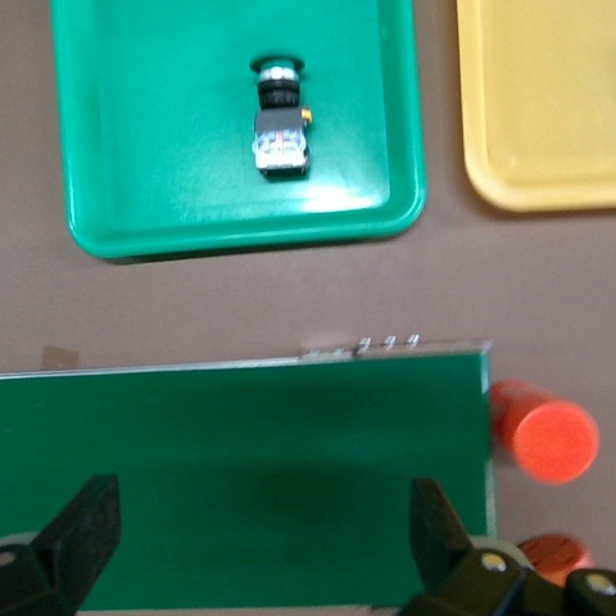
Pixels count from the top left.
Calculate the tool-frame translation, excluding approach, that aligns the gripper with the yellow tray at (574, 122). Say it as you would aloud.
Answer: twenty centimetres right, seventeen centimetres up
By how much should the gripper move forward to bring its tips level with the yellow tray at (574, 122)? Say it as you would aloud.
Answer: twenty centimetres
How much more forward travel do the fingers need to be level with the green tray at (158, 82)? Say it as you would aloud.
Answer: twenty-three centimetres
How far do the fingertips need to slide left or right to match up with the orange cylinder at (546, 430)? Say it as you would aloud.
Answer: fifteen centimetres right
